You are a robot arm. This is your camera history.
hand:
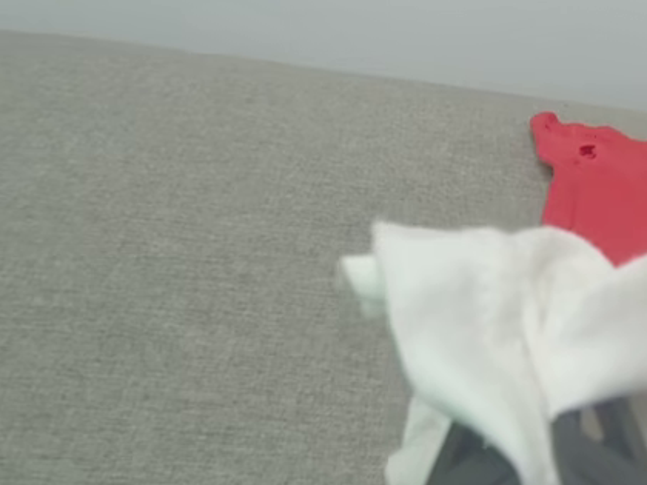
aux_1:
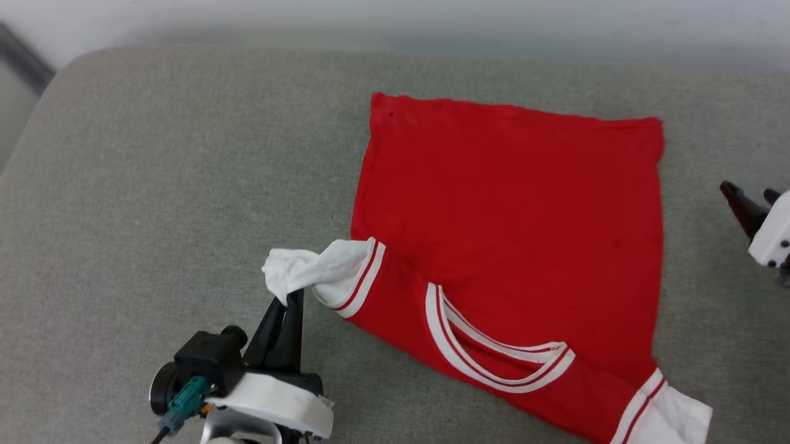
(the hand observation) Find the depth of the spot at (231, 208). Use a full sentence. The camera's distance to the spot at (231, 208) comes out to 32.4 centimetres.
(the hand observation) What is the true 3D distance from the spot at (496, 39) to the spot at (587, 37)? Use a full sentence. The distance separating the spot at (496, 39) and the spot at (587, 37) is roughly 7.3 centimetres.
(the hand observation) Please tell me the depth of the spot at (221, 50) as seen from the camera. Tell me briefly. The depth of the spot at (221, 50) is 66.4 centimetres.
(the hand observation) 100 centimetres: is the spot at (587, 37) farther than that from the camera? no
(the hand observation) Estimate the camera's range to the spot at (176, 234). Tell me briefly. The spot at (176, 234) is at a depth of 31.1 centimetres.
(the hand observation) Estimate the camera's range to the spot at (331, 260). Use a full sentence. Looking through the camera, the spot at (331, 260) is about 29.4 centimetres away.
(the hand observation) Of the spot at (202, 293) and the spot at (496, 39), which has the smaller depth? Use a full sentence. For the spot at (202, 293) versus the spot at (496, 39), closer to the camera is the spot at (202, 293).
